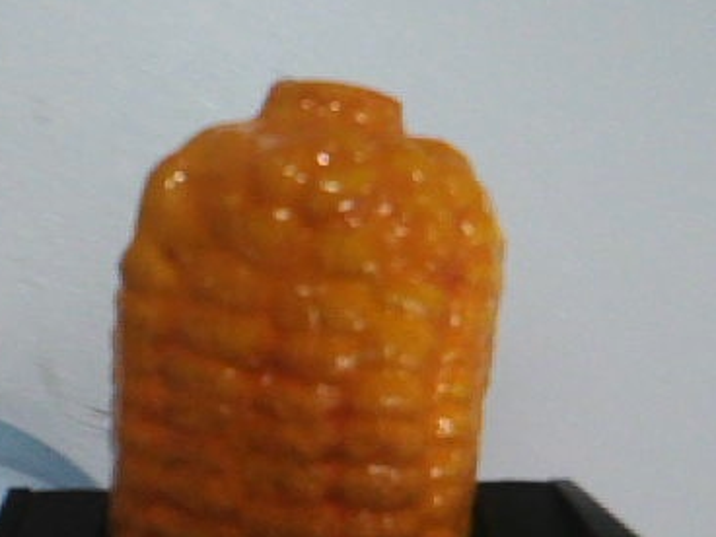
Which one is closer to the lens, the spot at pixel <113, 32> or the spot at pixel <76, 355>, in this image?
A: the spot at pixel <76, 355> B: the spot at pixel <113, 32>
A
Which has the larger depth value, the spot at pixel <399, 18> or the spot at pixel <170, 164>?
A: the spot at pixel <170, 164> B: the spot at pixel <399, 18>
B
Where along the depth axis is the spot at pixel <234, 316>, counting from the camera?
A: 5.3 cm B: 3.1 cm C: 9.2 cm
C
